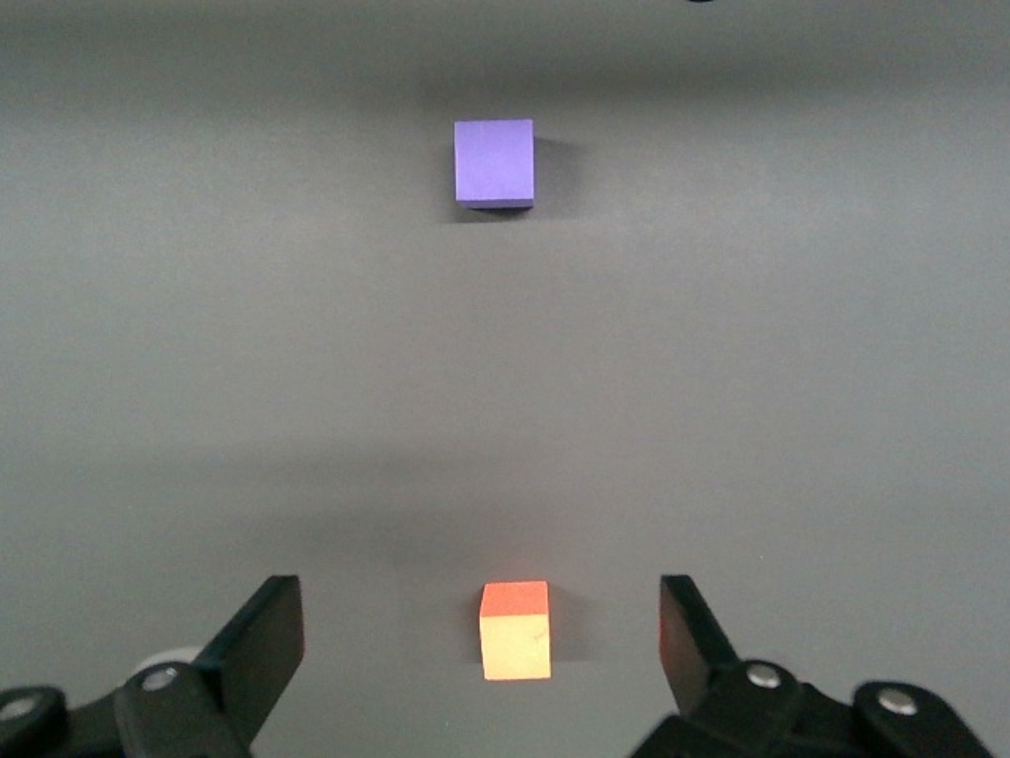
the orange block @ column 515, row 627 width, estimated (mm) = 62
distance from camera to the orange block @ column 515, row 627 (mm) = 544
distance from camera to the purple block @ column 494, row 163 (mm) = 479
